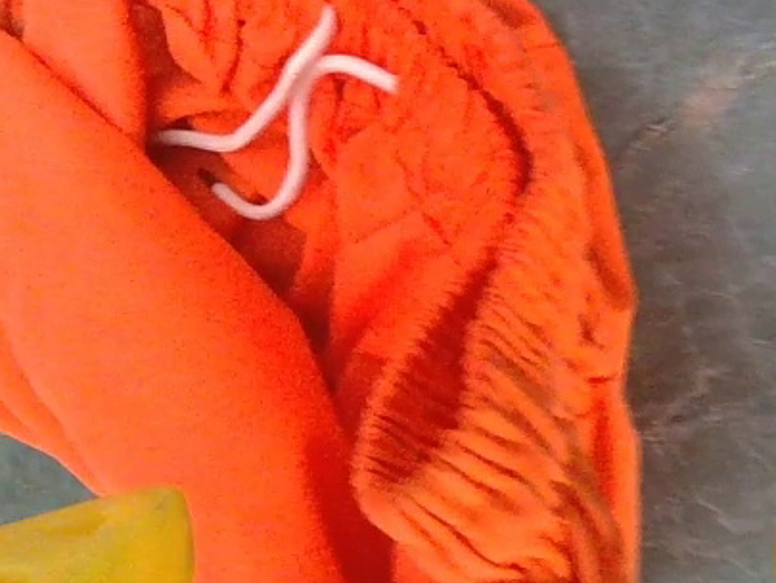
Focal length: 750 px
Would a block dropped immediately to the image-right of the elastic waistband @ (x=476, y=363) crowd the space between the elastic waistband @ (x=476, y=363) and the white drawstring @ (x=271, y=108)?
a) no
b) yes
a
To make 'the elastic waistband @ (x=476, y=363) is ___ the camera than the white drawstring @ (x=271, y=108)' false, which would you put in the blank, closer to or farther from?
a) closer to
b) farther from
b
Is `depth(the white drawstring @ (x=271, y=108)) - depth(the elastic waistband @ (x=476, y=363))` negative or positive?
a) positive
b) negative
a
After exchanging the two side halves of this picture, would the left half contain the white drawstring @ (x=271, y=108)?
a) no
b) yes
a
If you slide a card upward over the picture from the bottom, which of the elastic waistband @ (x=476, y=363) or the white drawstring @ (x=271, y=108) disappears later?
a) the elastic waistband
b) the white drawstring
b
